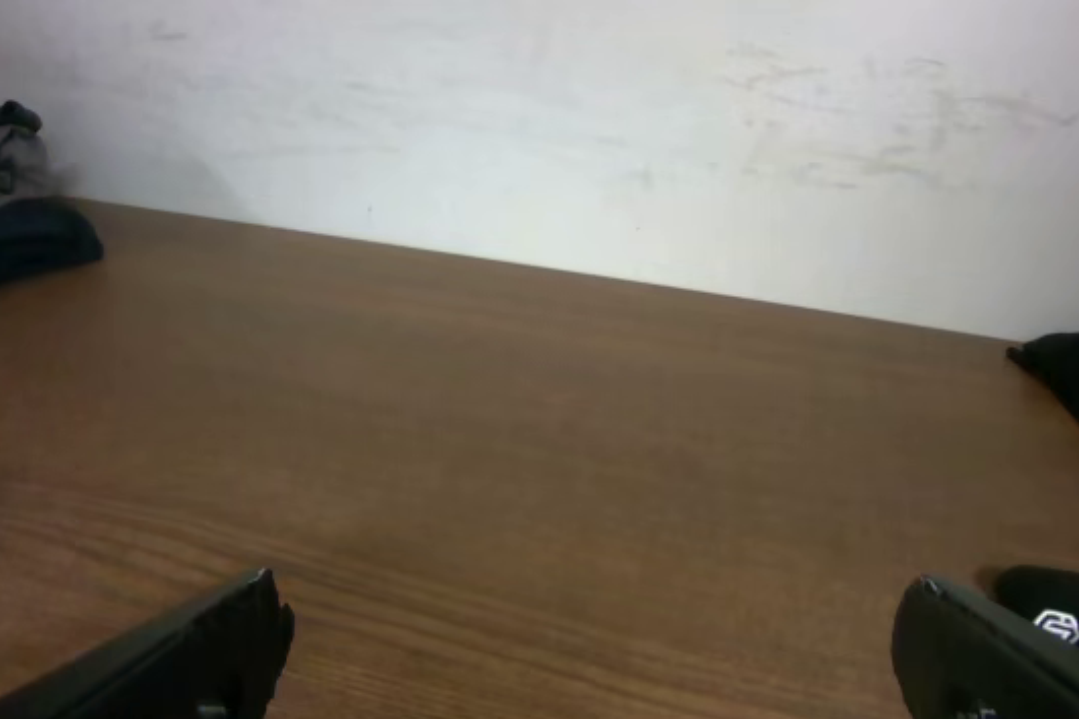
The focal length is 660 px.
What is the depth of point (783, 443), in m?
0.418
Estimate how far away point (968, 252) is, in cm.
55.4
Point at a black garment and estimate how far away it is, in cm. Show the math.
Pixel: (33, 236)
Edges: (4, 206), (24, 275)
Size in the image = sqrt((24 - 4)**2 + (275 - 206)**2) = 72 px
True size ~ 5.6 cm
Depth = focal length * true size / size in the image = 660 * 5.6 / 72 = 51.3 cm
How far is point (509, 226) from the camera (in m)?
0.628
